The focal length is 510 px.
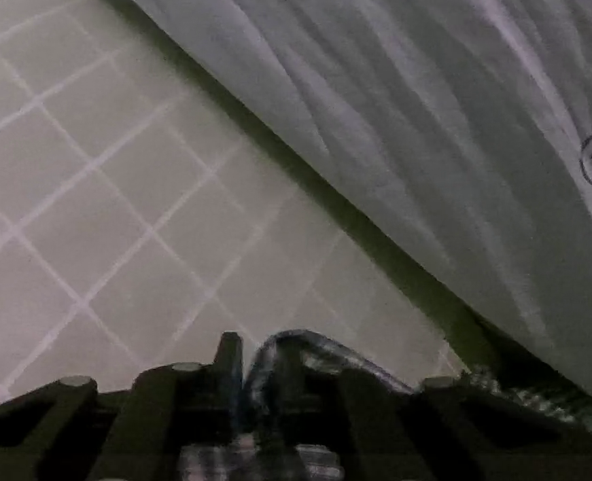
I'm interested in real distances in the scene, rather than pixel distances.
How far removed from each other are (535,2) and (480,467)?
7.01 inches

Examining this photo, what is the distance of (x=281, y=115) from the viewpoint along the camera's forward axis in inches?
9.42

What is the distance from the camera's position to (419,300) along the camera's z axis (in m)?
0.323

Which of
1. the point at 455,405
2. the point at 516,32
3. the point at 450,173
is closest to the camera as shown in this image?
the point at 455,405

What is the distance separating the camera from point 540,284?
25.1cm

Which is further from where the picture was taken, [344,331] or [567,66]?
[344,331]

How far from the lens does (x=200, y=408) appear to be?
86 mm

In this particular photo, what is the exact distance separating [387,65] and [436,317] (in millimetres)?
186

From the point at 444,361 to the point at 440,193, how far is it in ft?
0.450

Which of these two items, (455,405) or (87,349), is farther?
(87,349)

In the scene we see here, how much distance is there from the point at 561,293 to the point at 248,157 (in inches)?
7.44

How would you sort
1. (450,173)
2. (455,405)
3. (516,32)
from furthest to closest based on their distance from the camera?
1. (450,173)
2. (516,32)
3. (455,405)

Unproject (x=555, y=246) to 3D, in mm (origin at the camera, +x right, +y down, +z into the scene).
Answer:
(132, 5, 232)

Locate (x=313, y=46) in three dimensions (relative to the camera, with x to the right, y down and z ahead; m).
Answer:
(0.009, -0.086, 0.211)

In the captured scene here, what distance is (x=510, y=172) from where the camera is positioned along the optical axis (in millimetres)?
217

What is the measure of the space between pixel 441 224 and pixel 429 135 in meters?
0.052

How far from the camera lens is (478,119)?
207 mm

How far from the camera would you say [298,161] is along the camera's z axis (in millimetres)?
290

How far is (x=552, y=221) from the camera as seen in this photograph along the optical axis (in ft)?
0.734

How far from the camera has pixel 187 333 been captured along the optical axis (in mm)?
212

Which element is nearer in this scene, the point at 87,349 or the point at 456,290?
the point at 87,349

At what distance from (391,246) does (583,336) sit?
0.137 metres

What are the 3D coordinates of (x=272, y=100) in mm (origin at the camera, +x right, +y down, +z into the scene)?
(-11, -68, 236)
